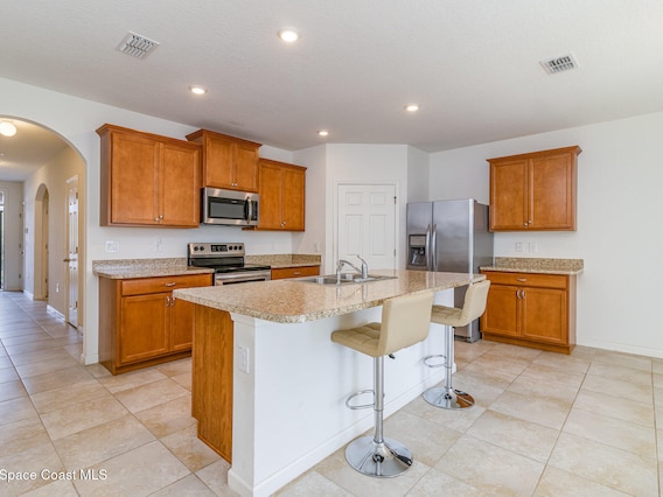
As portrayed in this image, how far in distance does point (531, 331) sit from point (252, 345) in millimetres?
3657

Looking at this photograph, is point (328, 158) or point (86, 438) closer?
point (86, 438)

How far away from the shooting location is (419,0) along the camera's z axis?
80.8 inches

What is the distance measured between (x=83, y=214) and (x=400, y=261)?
3.86 metres

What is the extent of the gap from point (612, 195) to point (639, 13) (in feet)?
8.25

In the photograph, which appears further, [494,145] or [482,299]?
[494,145]

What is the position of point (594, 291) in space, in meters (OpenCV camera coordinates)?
(3.08, 0.50, 4.26)

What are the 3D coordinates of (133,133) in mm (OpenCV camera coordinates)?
(-1960, -1137, 3520)

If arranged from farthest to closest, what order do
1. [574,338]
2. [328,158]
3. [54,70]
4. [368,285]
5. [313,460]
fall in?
[328,158] → [574,338] → [54,70] → [368,285] → [313,460]

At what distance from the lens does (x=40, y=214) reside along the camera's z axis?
694 centimetres

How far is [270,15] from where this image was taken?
86.4 inches

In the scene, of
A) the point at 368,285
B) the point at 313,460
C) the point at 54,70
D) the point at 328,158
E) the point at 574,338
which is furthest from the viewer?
the point at 328,158

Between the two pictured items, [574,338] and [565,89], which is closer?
[565,89]

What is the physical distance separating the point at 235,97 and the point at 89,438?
2.95 meters

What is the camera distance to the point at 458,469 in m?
1.95

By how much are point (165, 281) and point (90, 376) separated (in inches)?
40.9

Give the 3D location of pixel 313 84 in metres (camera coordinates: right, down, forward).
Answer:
(-0.16, -1.43, 3.14)

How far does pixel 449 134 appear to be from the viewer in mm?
4597

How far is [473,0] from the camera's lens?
2.06 metres

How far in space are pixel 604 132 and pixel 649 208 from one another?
38.3 inches

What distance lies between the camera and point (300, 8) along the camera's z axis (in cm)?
212

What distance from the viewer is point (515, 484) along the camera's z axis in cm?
183

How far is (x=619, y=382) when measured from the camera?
319cm
